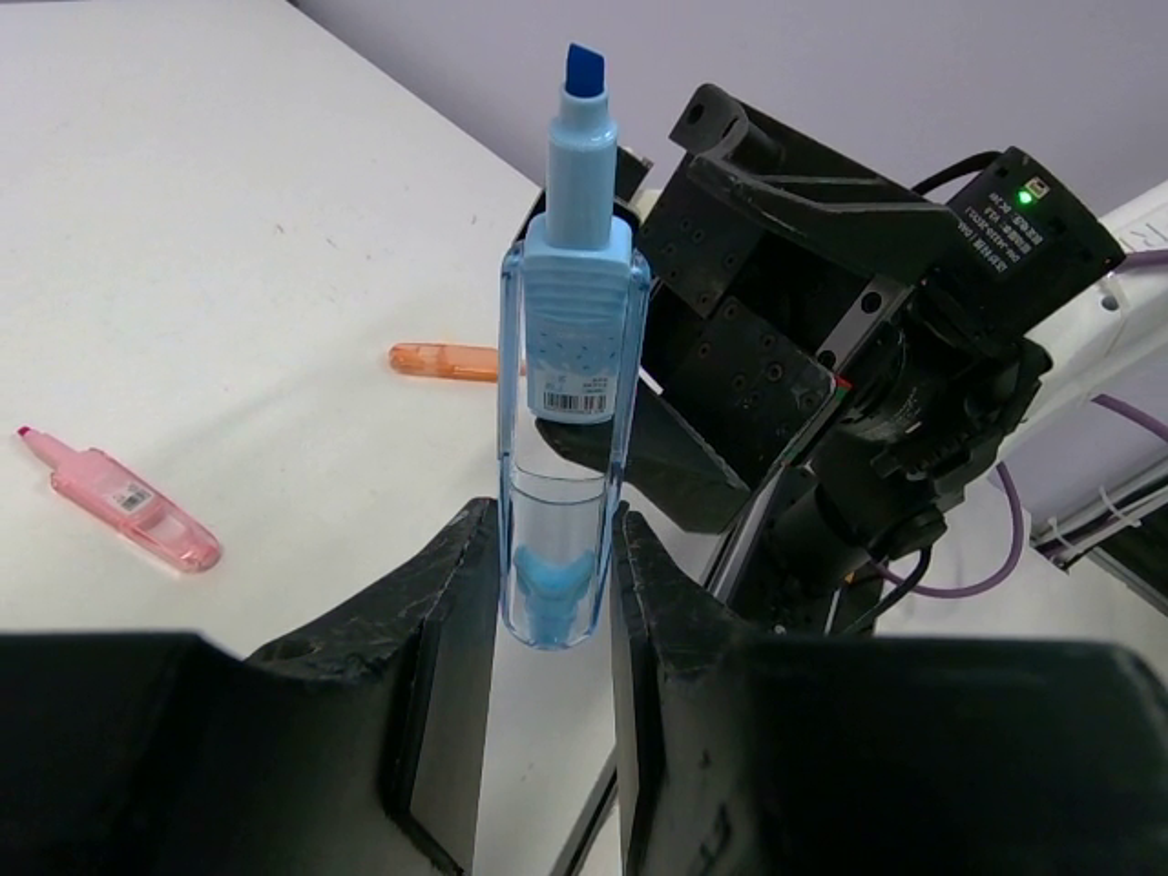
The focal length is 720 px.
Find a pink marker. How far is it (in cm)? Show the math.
Pixel: (95, 482)
Edge pixels: (19, 432), (216, 561)
Size in pixels = √((216 - 19)² + (561 - 432)²) = 235 px
Physical size ≈ 11.4 cm
Depth = focal length · physical size / size in pixels = 720 · 11.4 / 235 = 34.9 cm
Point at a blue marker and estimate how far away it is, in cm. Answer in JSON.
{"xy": [573, 278], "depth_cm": 12.0}
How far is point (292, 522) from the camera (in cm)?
38.5
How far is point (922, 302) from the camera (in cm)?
25.9
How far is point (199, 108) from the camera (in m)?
0.580
